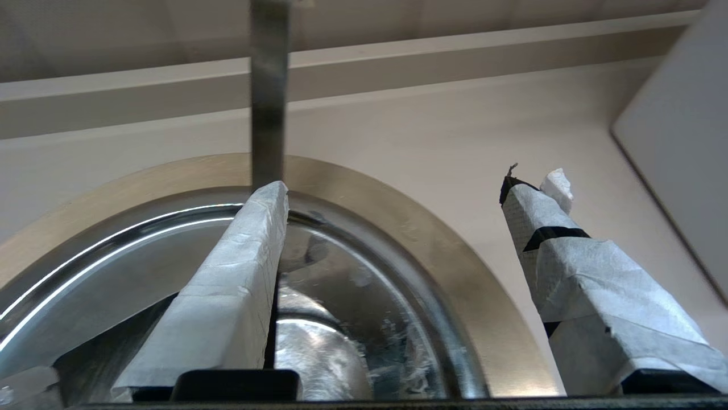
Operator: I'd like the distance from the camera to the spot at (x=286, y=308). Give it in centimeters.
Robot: Roughly 18.3 centimeters
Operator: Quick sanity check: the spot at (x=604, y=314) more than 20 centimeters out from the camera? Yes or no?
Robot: No
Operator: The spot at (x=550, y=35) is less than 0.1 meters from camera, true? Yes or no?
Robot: No
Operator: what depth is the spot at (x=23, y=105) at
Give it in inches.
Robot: Roughly 8.0 inches
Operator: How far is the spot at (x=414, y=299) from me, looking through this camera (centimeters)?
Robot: Roughly 18.8 centimeters
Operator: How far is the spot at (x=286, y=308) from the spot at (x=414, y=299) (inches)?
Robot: Roughly 2.5 inches
